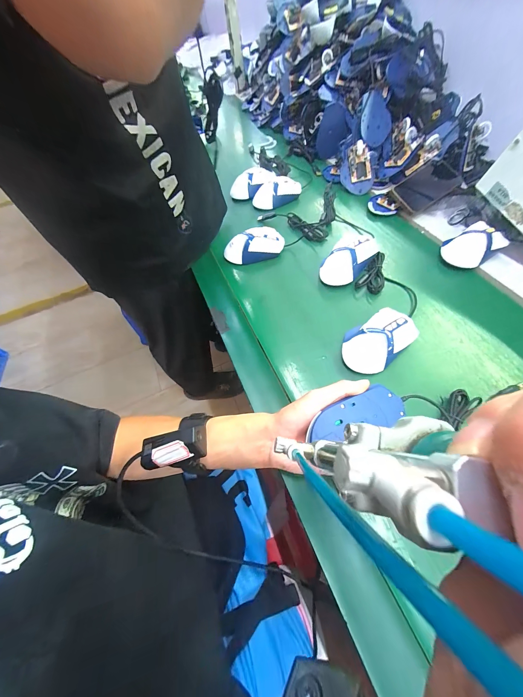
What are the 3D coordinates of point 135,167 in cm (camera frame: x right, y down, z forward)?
(-19.1, -27.4, 37.5)

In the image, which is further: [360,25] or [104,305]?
[104,305]

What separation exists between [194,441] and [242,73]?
5.507ft

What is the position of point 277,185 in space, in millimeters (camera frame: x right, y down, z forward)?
(38, -394, 596)

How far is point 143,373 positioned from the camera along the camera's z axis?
138.4cm

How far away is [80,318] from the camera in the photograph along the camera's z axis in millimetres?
1705

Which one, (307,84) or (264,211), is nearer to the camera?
(264,211)

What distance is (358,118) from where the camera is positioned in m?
0.633

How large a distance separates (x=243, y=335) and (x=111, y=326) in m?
1.482

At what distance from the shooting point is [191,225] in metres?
0.489

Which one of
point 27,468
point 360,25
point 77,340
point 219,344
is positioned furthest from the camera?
point 77,340

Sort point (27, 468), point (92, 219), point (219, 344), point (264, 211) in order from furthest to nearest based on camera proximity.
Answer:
point (219, 344), point (264, 211), point (92, 219), point (27, 468)

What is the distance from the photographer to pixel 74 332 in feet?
5.543

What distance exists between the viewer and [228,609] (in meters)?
0.358

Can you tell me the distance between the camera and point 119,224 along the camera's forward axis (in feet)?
1.412

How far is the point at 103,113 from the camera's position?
32.0cm

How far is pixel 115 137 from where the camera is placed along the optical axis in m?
0.341

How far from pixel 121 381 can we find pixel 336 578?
1.444m

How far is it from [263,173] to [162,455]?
690 millimetres

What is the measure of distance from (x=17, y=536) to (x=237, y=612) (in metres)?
0.336

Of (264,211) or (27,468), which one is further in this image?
(264,211)

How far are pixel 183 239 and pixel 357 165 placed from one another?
48.2 cm

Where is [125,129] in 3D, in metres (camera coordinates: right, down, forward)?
(-0.187, -0.302, 0.340)
